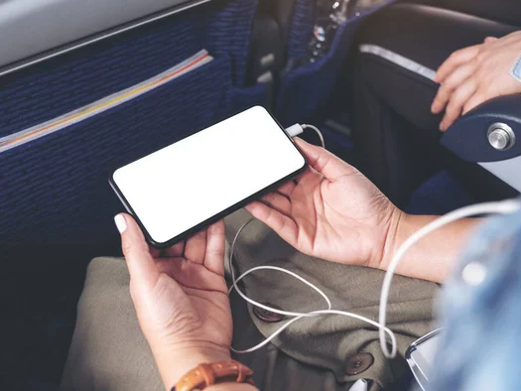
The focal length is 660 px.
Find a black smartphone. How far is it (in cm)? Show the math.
Location: (206, 175)
Edges: (129, 210), (290, 139)
Apparent size = sqrt((290 - 129)^2 + (210 - 139)^2) = 176 px
Real size ≈ 14.3 cm
Depth = focal length * real size / apparent size = 660 * 14.3 / 176 = 53.6 cm
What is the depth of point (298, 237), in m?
0.533
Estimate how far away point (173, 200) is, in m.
0.518
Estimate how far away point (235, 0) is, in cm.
54.7
